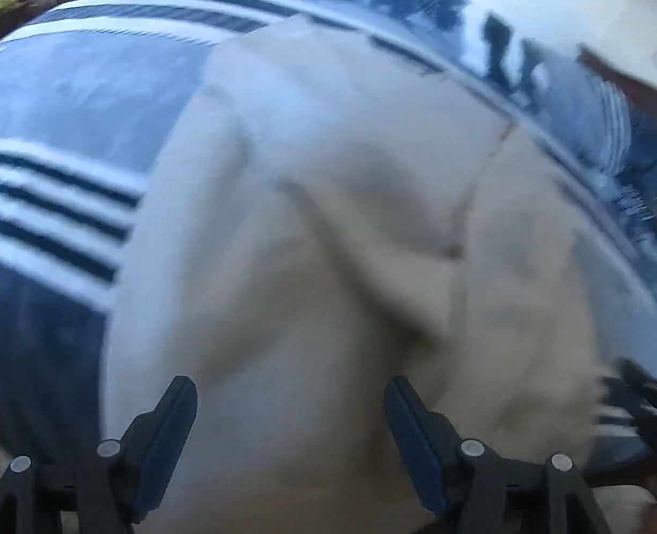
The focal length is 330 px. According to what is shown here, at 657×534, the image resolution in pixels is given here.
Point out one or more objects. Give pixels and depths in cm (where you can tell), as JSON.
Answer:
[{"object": "small sweater", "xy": [349, 234], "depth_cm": 20.3}, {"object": "blue-and-white striped bedspread", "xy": [5, 202]}]

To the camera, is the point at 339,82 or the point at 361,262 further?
the point at 339,82

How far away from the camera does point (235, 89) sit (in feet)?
0.820

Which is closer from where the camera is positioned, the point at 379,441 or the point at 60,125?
the point at 379,441

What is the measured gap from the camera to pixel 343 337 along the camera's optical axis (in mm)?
177

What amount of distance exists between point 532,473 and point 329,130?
26.1 cm

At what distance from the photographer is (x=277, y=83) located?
0.271 meters

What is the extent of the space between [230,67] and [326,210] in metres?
0.196

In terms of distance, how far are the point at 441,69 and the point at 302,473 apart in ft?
2.394

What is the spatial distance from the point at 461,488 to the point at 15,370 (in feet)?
0.657

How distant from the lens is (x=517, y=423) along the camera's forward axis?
0.622 feet

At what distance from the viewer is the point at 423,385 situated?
0.168 m

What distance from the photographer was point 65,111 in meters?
0.202

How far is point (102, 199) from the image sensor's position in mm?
176

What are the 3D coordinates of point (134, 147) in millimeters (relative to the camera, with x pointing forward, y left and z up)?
(206, 142, 93)

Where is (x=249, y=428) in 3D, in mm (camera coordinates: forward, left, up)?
(142, 37, -77)

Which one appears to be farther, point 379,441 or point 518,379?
point 518,379

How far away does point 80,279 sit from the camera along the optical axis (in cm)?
14.7
